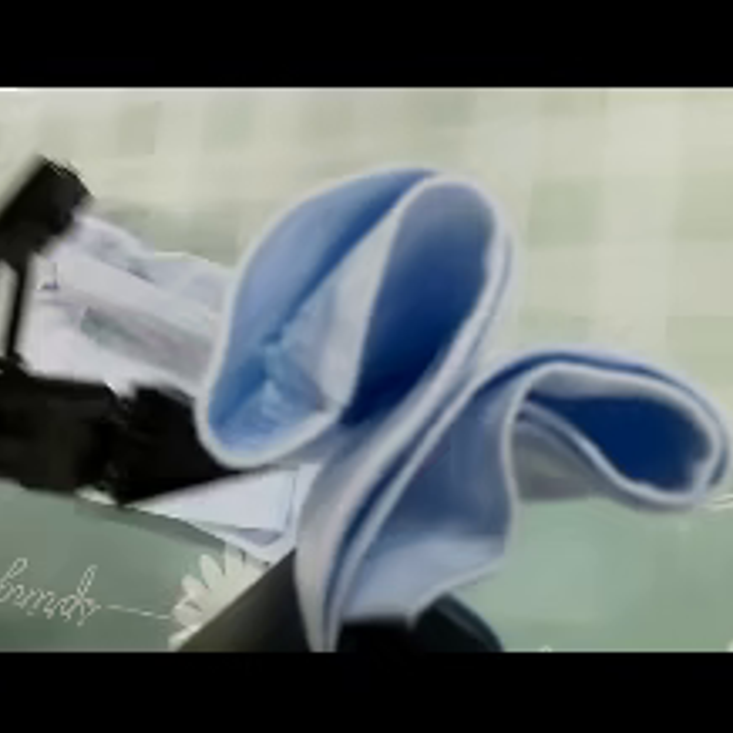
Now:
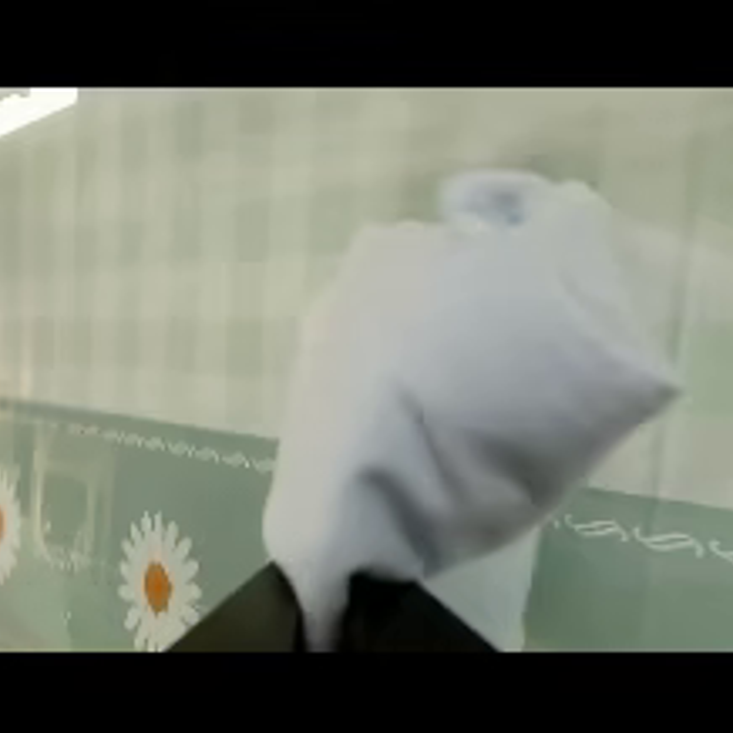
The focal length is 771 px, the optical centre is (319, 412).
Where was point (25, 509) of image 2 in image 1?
out of view
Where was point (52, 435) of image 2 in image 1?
out of view
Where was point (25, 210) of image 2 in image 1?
out of view
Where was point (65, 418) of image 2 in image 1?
out of view
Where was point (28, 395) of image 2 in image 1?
out of view
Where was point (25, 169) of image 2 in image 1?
out of view
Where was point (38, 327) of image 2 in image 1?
out of view
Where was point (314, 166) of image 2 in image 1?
[125, 164]
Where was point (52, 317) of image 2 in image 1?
out of view
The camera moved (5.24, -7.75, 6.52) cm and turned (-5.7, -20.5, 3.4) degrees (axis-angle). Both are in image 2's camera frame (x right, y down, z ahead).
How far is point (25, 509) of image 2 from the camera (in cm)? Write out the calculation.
Match in image 1: out of view, so can't triangulate
Depth by eye: about 79.2 cm
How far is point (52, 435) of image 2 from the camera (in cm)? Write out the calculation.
Match in image 1: out of view, so can't triangulate
Depth by eye: about 75.5 cm
